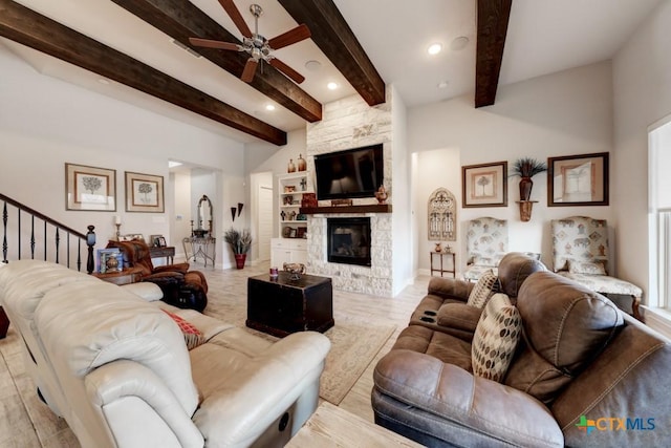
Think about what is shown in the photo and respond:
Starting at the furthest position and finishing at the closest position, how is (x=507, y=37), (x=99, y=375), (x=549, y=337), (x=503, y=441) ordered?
(x=507, y=37)
(x=549, y=337)
(x=503, y=441)
(x=99, y=375)

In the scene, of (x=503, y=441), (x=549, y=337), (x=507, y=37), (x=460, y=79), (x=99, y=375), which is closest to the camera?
(x=99, y=375)

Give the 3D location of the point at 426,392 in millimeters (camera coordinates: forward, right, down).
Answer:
(901, 322, 599)

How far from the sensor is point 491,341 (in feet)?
3.78

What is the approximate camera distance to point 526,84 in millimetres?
3773

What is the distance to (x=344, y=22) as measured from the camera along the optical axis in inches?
104

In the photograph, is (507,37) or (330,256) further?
(330,256)

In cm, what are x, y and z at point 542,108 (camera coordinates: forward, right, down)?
(368, 300, -167)

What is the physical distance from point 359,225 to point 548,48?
3.32 m

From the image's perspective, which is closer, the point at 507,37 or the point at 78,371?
the point at 78,371

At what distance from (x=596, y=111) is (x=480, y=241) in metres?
2.22

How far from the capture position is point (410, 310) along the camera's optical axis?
3375 mm

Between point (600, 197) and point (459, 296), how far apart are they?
2.80 metres

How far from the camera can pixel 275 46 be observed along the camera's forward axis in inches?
94.3

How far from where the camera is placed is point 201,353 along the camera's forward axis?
145 cm

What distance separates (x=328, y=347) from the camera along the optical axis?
4.00 ft

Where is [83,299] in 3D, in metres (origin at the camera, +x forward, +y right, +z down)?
(0.81, -0.81, 0.24)

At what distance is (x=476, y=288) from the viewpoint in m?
2.05

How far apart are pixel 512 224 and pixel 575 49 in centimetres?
229

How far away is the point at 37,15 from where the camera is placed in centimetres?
258

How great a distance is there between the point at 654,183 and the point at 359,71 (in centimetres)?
333

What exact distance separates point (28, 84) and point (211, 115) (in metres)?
2.27
